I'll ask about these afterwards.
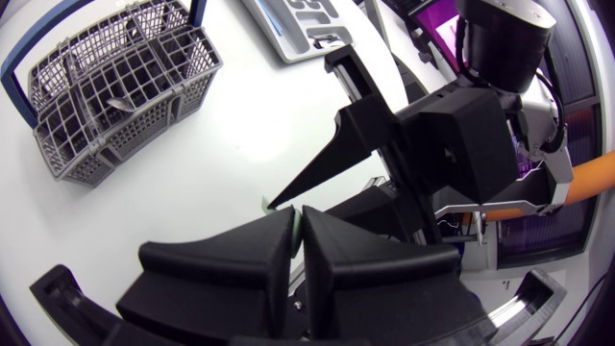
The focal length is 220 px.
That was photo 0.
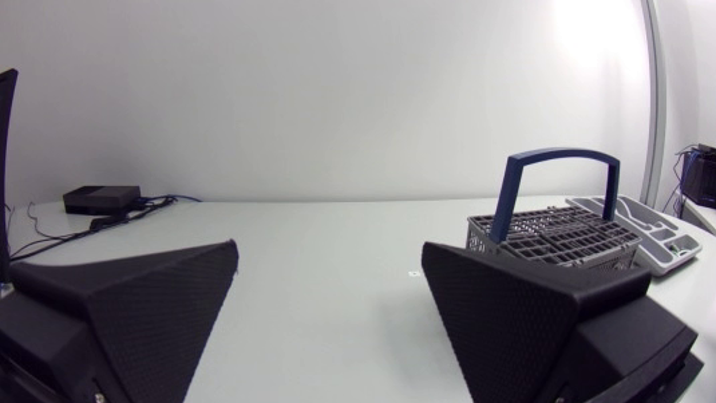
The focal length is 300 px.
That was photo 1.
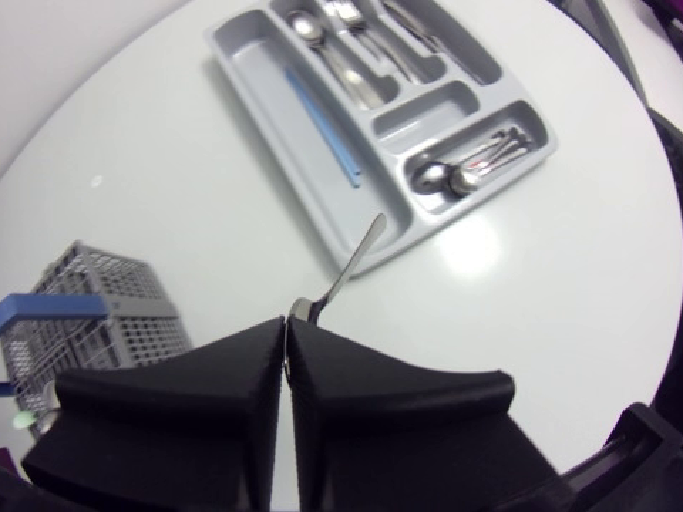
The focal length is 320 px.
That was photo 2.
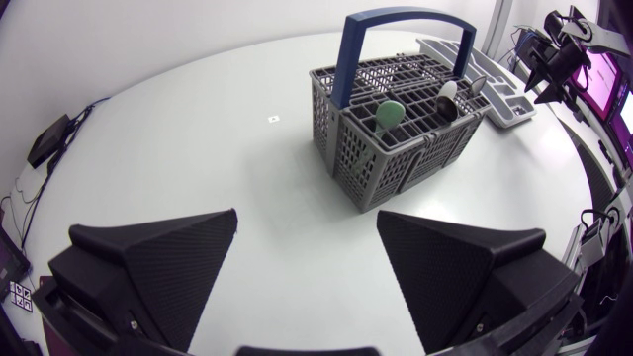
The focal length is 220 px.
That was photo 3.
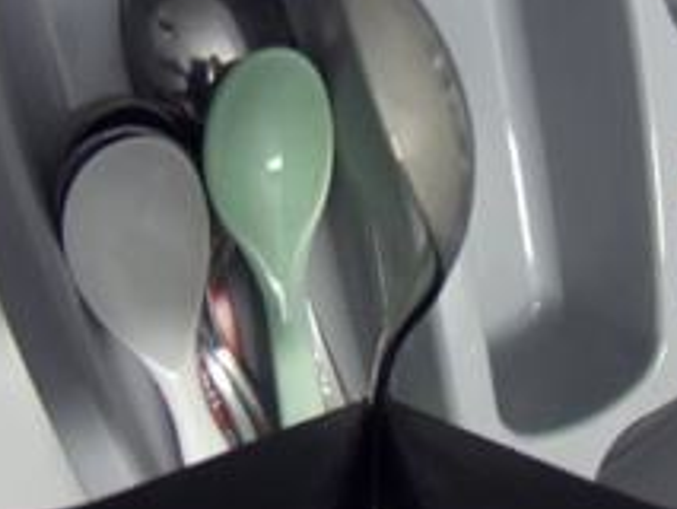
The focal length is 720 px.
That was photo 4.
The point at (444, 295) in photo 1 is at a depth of 0.104m.
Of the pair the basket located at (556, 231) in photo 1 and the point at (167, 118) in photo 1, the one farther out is the point at (167, 118) in photo 1.
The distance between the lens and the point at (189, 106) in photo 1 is 0.690m.
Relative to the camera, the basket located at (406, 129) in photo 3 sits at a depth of 0.196m.
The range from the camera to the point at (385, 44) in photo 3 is 0.609m.
